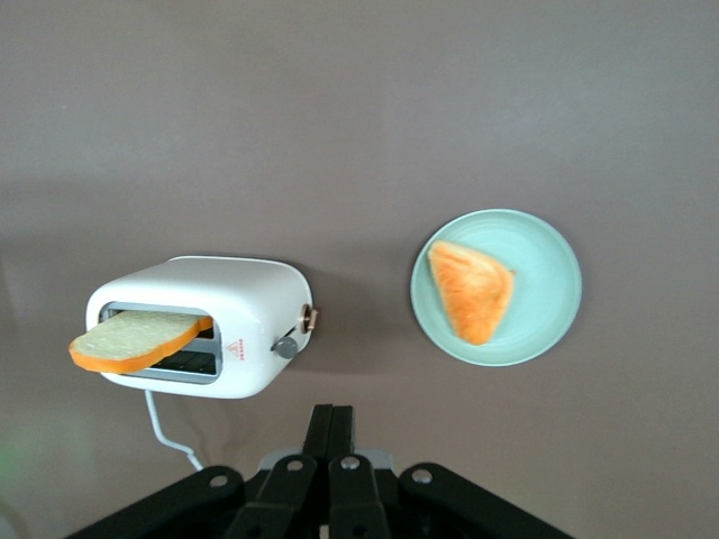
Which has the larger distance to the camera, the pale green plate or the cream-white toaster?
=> pale green plate
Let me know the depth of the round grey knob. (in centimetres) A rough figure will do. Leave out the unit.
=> 46
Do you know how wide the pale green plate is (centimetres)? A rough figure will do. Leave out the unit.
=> 21
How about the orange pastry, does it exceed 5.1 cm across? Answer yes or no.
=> Yes
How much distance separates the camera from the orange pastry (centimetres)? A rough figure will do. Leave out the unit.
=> 52
